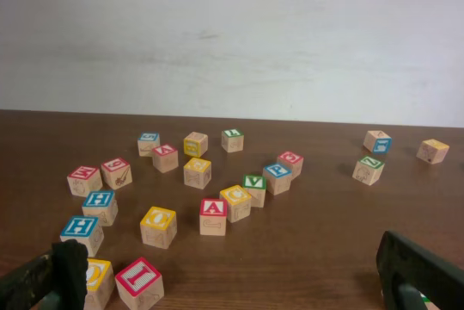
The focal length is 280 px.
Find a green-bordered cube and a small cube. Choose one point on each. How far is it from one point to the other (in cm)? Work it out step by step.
Green-bordered cube: pixel (232, 134), depth: about 48.6 cm
Small cube: pixel (84, 181), depth: about 36.0 cm
Offset across the image: about 20.7 cm
Depth offset = 48.6 - 36.0 = 12.6 cm
Total distance = sqrt(offset across the image^2 + depth offset^2) = sqrt(20.7^2 + 12.6^2) = 24.2 cm
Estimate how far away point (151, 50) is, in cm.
55.4
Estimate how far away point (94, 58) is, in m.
0.563
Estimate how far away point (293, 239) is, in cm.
32.4
